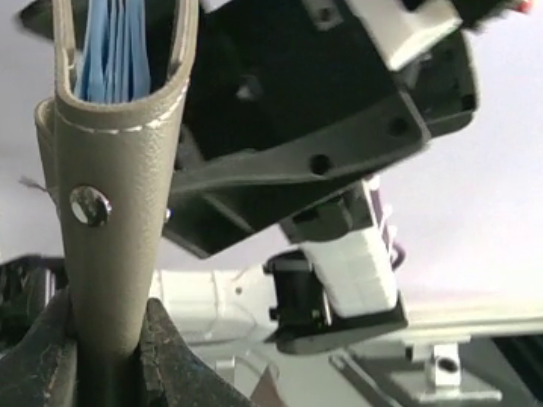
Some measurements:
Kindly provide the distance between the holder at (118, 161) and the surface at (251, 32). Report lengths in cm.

approximately 20.8 cm

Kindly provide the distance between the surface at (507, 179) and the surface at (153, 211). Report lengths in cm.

approximately 90.4 cm

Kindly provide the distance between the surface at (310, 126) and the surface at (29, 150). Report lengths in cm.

approximately 63.1 cm

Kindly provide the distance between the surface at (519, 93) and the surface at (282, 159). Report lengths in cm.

approximately 70.5 cm

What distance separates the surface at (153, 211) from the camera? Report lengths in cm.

approximately 9.8 cm

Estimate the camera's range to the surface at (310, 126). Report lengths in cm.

approximately 27.4 cm

